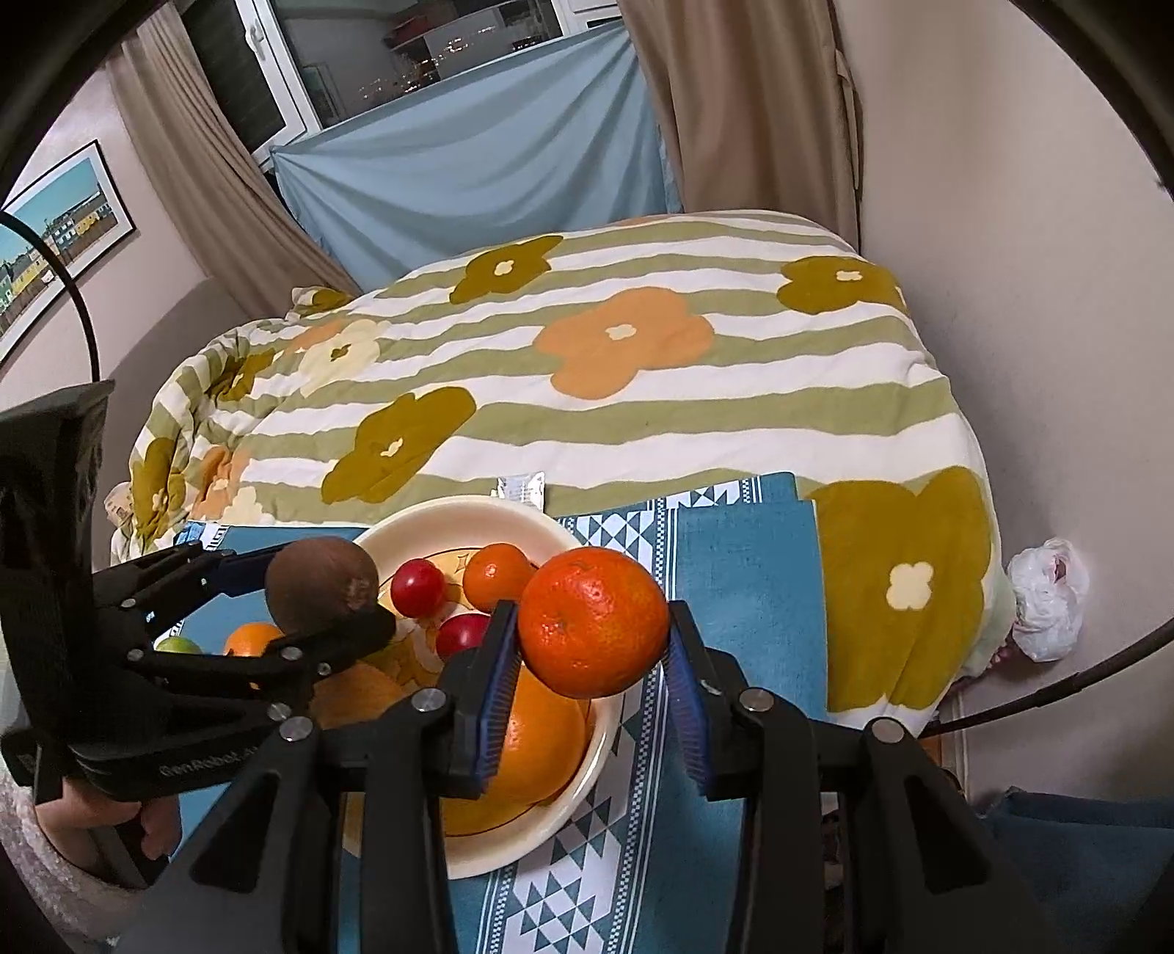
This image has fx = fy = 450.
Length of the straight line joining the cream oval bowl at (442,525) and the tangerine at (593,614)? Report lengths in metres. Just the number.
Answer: 0.177
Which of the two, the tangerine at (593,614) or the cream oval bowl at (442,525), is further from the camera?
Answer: cream oval bowl
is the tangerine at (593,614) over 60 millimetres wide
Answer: no
